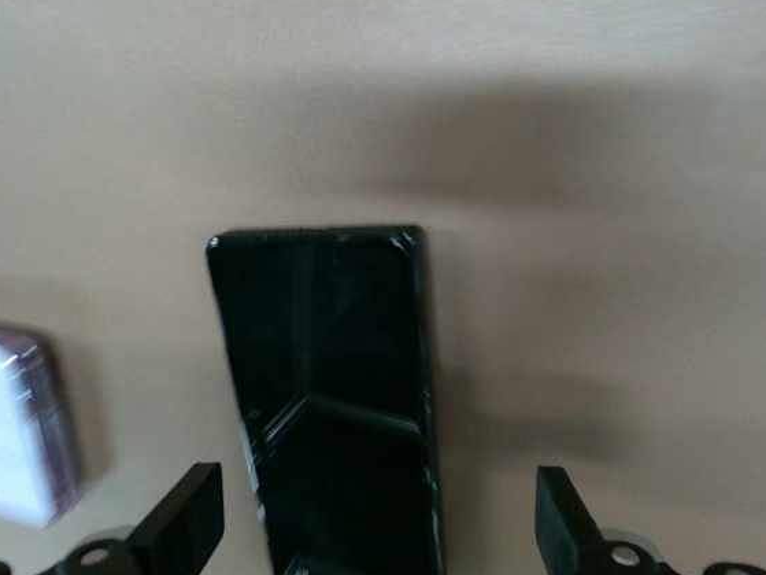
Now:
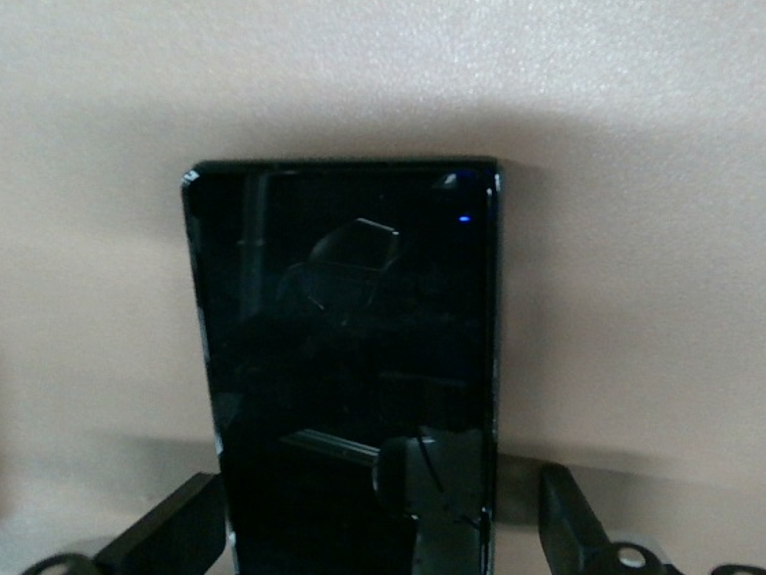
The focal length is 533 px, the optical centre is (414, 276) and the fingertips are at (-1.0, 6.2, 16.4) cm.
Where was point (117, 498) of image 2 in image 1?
[195, 444]
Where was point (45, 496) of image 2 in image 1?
[137, 444]
